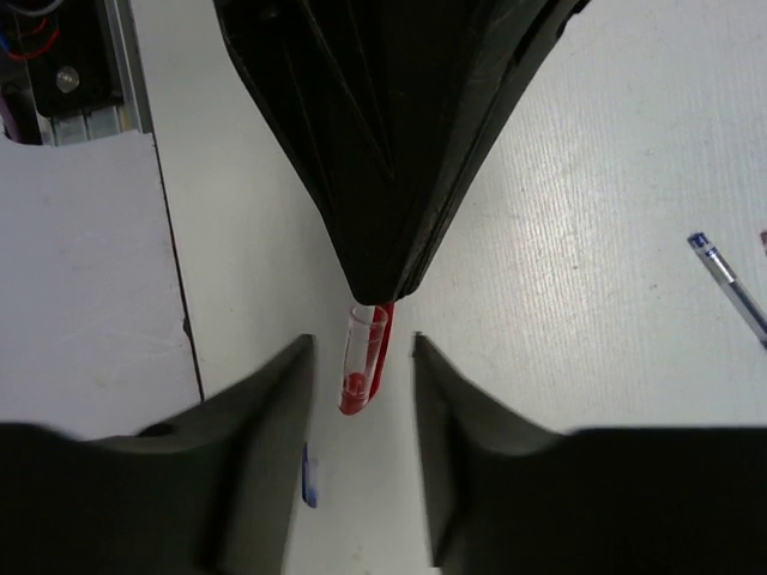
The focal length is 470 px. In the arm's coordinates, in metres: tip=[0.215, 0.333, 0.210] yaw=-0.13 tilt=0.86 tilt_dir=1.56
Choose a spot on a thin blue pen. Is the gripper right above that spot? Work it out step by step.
Thin blue pen: pixel (729, 282)
Going straight down, the gripper lands at: (364, 346)
Error right in the picture ≈ 0.212 m
Error up in the picture ≈ 0.022 m
Picture right, in the arm's axes = (cos(yaw), sin(yaw)) = (cos(-0.13), sin(-0.13)) = (0.992, -0.130)
Picture up, in the arm's axes = (-sin(yaw), cos(yaw)) = (0.130, 0.992)
Move = error right × picture right + error up × picture up = 0.212 × (0.992, -0.130) + 0.022 × (0.130, 0.992) = (0.213, -0.006) m
Target = tip + move = (0.215, 0.333) + (0.213, -0.006) = (0.428, 0.327) m
Distance to move = √(0.213² + (-0.006)²) = 0.213 m
Lined up (within 0.02 m)? 0.213 ≥ 0.02, so no
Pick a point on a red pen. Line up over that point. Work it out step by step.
Red pen: pixel (357, 380)
Going straight down, the gripper lands at: (364, 346)
Error right in the picture ≈ 0.000 m
Error up in the picture ≈ -0.008 m
Picture right, in the arm's axes = (cos(yaw), sin(yaw)) = (cos(-0.13), sin(-0.13)) = (0.992, -0.130)
Picture up, in the arm's axes = (-sin(yaw), cos(yaw)) = (0.130, 0.992)
Move = error right × picture right + error up × picture up = 0.000 × (0.992, -0.130) + (-0.008) × (0.130, 0.992) = (-0.001, -0.008) m
Target = tip + move = (0.215, 0.333) + (-0.001, -0.008) = (0.214, 0.325) m
Distance to move = √((-0.001)² + (-0.008)²) = 0.008 m
Lined up to begin with (within 0.02 m)? 0.008 < 0.02, so yes
